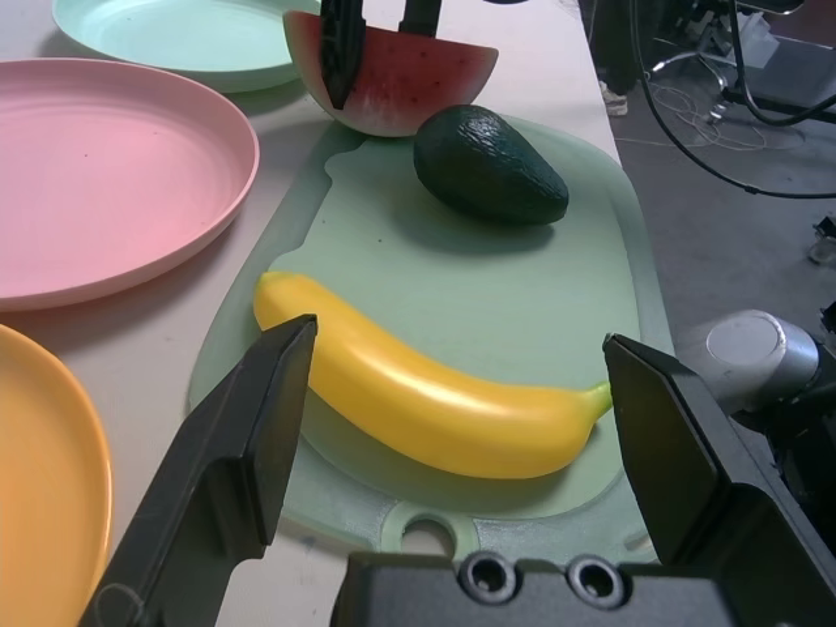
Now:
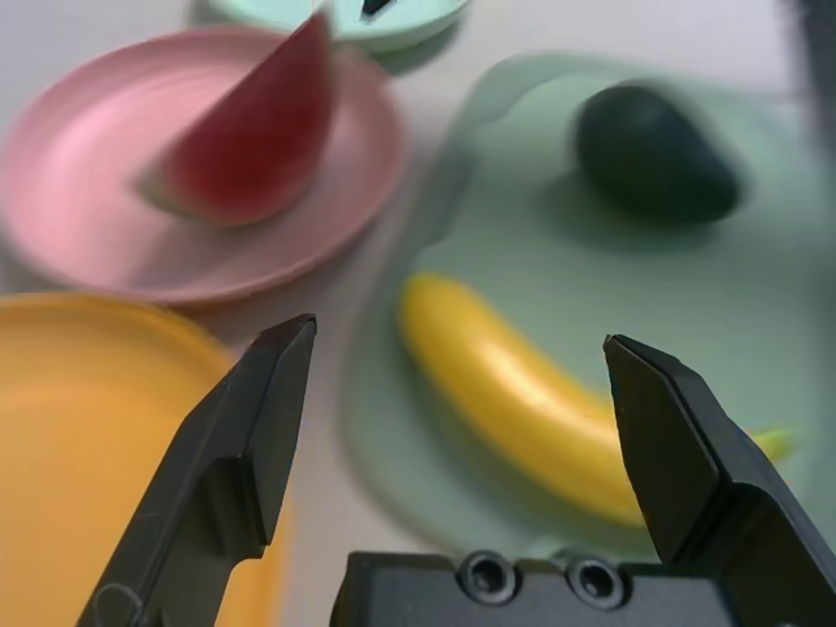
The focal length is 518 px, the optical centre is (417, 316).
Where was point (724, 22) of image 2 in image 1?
[538, 86]
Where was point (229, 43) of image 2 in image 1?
[81, 72]
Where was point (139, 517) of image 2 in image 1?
on the gripper
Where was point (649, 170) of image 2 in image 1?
[478, 182]
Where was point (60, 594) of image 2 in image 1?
out of view
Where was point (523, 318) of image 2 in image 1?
[376, 309]
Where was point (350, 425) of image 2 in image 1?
hidden
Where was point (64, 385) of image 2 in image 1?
out of view
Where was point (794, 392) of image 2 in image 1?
hidden
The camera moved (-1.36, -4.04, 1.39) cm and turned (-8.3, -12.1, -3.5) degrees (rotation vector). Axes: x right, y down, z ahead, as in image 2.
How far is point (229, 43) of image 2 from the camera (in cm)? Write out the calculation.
In image 1: (81, 72)
Lens distortion: small
Corrected for the turn = (81, 72) rotated by (8.3, 12.1, 3.5) degrees = (216, -12)
Shift in y = -12 − 43 = -55 px
Pixels from centre = -12 − 316 = -328 px
Depth = (focal length × move down − pixels from centre × move ahead) ÷ shift = (518 × (-4.04) − (-328) × 1.39) ÷ (-55) = (-2092.72 − (-455.92)) ÷ (-55) = -1636.8 ÷ (-55) = 29.8 cm
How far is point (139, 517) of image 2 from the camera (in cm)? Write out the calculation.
In image 1: it moves with the camera, so can't triangulate
Depth ≈ 6.8 cm
